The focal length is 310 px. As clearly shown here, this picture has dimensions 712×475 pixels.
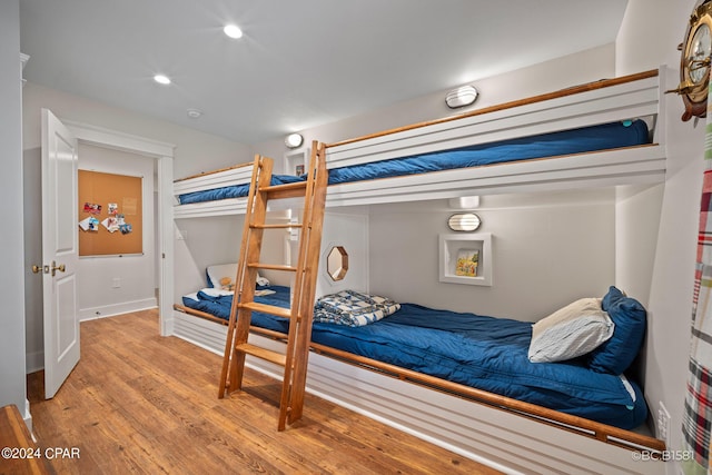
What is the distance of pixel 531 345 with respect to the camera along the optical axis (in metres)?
1.68

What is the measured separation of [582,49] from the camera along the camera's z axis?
7.29 ft

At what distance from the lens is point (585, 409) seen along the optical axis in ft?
4.31

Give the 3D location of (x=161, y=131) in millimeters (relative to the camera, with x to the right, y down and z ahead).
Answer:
(-2210, -1203, 3482)

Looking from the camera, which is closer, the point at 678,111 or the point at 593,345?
the point at 678,111

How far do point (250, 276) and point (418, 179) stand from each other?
141 cm

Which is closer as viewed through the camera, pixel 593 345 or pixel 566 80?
pixel 593 345

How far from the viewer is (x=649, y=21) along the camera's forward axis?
1412 mm

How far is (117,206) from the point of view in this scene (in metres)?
4.49

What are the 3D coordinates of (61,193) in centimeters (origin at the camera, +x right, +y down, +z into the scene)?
(-232, -35, 241)

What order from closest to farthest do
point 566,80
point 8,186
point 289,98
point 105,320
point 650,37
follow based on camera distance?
point 650,37 < point 8,186 < point 566,80 < point 289,98 < point 105,320

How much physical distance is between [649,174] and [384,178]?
1191 millimetres

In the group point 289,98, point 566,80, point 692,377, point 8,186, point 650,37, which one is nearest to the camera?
point 692,377

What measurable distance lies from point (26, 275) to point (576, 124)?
4006 mm

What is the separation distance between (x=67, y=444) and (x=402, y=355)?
1.93 m

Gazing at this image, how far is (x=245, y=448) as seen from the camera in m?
1.65

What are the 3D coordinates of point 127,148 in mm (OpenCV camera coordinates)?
(-2410, -938, 3225)

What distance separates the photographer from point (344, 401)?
2.06 meters

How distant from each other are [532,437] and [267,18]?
2.67 meters

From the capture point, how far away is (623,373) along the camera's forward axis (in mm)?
1525

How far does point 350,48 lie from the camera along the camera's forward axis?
2.17 metres

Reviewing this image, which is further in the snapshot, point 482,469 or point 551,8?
point 551,8

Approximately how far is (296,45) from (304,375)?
222cm
